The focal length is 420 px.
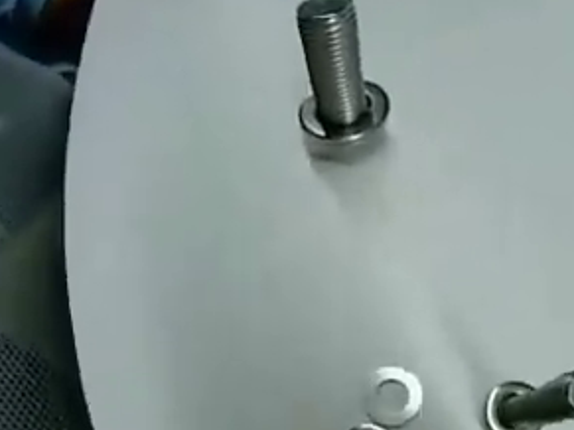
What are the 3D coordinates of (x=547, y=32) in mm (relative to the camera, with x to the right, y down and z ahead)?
(139, -117, 195)

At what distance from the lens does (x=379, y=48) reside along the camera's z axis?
20.8cm

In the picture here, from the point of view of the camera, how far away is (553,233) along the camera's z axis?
13.3 cm

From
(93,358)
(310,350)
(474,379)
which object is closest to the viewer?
(474,379)

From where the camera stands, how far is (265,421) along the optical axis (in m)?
0.127

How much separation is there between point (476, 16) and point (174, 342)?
23.1 centimetres

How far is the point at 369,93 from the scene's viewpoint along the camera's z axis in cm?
16.5

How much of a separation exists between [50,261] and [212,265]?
112 millimetres

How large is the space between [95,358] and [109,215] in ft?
0.225

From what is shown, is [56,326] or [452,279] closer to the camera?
[452,279]

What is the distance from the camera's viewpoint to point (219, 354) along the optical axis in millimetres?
143

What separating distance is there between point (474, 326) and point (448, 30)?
16.8 centimetres

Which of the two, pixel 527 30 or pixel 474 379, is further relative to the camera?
pixel 527 30

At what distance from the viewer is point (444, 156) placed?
16.1cm

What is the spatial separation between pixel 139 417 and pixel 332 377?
0.078 meters

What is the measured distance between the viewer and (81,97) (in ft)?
0.888

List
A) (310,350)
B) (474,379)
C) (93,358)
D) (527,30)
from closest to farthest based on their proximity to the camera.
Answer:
(474,379), (310,350), (93,358), (527,30)

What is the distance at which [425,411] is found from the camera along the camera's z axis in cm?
11.4

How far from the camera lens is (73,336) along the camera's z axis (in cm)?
16.8

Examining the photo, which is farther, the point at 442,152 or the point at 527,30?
the point at 527,30

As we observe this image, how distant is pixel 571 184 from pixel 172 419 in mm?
181

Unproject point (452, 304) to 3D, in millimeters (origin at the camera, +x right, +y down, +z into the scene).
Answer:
(55, 30, 129)

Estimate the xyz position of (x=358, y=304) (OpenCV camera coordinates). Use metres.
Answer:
(0.024, 0.031, 0.139)
